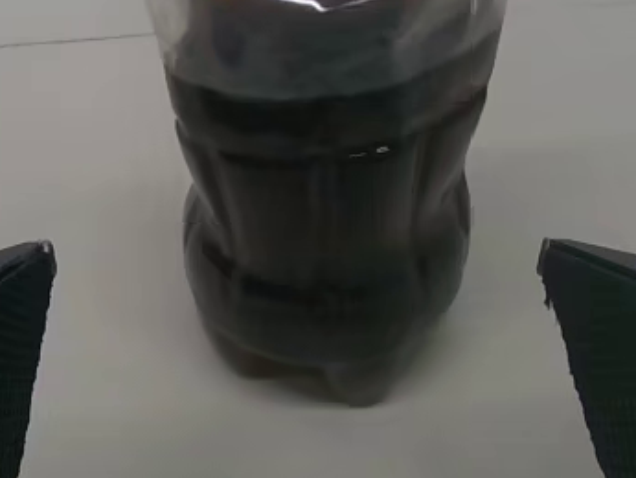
Which is nearer to us in this shot, the point at <263, 239> or the point at <230, 432>?
Answer:
The point at <263, 239>
How much farther from the camera is the point at <412, 386> than the point at <359, 91>? (Unit: centimeters)
Answer:
5.3 centimetres
Please tell me the depth of the point at <315, 300> as seen from the camera. (Unit: centimeters)
Answer:
13.7 centimetres
I'm trying to tell which is farther from the camera, the point at <386, 125> or the point at <201, 304>.
Answer:
The point at <201, 304>
